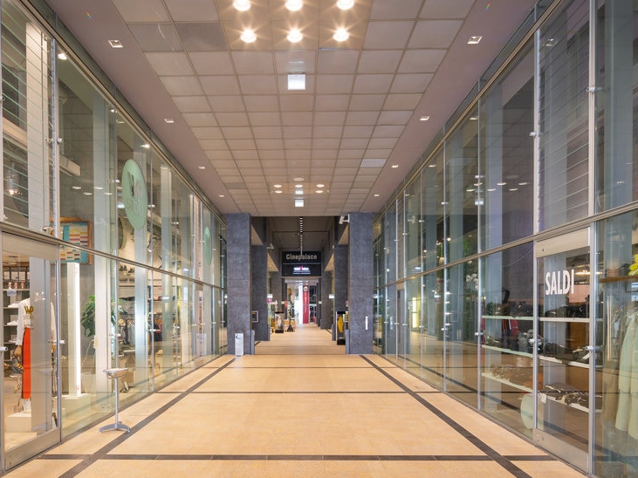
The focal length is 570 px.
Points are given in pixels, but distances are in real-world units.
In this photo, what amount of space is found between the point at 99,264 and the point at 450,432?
449 centimetres

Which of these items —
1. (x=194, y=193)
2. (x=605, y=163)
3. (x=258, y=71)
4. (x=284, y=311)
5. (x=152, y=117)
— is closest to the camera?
(x=605, y=163)

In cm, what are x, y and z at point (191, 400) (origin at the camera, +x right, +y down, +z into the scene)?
(-185, 234, 825)

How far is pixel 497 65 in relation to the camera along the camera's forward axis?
666 centimetres

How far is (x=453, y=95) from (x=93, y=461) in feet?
20.1

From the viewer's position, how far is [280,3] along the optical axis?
5241mm

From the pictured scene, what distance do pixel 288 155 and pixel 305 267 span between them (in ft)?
84.6

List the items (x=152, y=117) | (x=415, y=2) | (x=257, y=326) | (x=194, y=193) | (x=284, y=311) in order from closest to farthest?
(x=415, y=2) < (x=152, y=117) < (x=194, y=193) < (x=257, y=326) < (x=284, y=311)

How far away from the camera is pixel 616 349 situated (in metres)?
4.21

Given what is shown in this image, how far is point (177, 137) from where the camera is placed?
9.39 metres

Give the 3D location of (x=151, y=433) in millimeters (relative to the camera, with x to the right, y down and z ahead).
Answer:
(-1787, 2078, 6050)

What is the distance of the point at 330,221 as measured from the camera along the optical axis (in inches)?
960

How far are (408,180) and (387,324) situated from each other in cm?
473

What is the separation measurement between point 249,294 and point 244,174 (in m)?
6.09

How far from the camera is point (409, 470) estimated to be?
477cm

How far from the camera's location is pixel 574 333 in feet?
16.0

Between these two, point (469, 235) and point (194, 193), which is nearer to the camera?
point (469, 235)

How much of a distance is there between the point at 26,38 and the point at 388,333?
1198 centimetres

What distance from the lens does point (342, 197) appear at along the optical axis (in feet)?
48.9

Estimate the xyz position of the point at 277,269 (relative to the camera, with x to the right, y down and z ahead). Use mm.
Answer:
(-2536, 1811, 34433)

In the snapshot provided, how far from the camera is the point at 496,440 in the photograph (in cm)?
584

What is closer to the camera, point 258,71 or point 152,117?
point 258,71

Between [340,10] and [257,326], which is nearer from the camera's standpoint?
[340,10]
